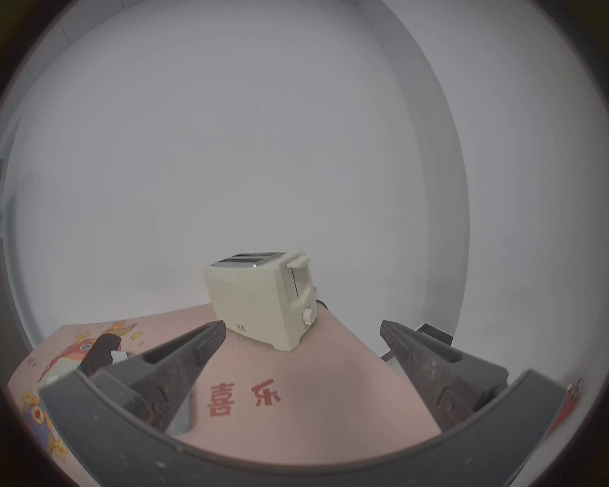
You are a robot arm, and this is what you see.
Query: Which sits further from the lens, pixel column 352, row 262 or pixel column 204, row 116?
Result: Pixel column 352, row 262 sits farther back.
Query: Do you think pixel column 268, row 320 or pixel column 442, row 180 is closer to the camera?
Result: Pixel column 268, row 320.
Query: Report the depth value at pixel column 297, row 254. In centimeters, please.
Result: Approximately 31.9 cm.
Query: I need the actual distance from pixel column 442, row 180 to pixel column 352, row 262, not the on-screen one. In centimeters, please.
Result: Best guess: 83.6 cm.
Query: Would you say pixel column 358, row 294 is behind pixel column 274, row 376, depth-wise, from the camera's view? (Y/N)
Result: Y
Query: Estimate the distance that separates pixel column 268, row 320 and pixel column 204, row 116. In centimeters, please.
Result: roughly 66.4 cm
